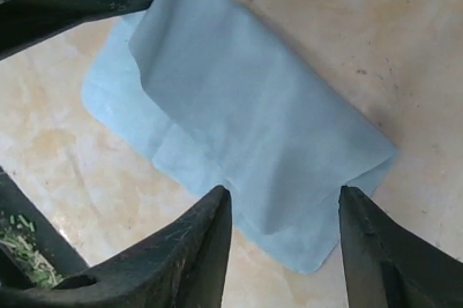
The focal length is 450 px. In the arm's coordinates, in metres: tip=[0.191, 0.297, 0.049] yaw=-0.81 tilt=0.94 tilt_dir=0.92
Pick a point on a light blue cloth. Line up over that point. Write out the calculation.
Light blue cloth: at (200, 87)
Going straight down, the gripper lands at: (308, 187)
Offset right in the image ≈ -0.047 m
Offset up in the image ≈ 0.042 m
Image right, in the arm's axes = (cos(yaw), sin(yaw)) = (cos(-0.81), sin(-0.81)) = (0.689, -0.724)
Image up, in the arm's axes = (-sin(yaw), cos(yaw)) = (0.724, 0.689)
Move = offset right × image right + offset up × image up = -0.047 × (0.689, -0.724) + 0.042 × (0.724, 0.689) = (-0.002, 0.063) m
Goal = tip + move = (0.191, 0.297) + (-0.002, 0.063) = (0.189, 0.360) m
Length of the move = √((-0.002)² + 0.063²) = 0.063 m
Already lined up (within 0.02 m)? 0.063 ≥ 0.02, so no
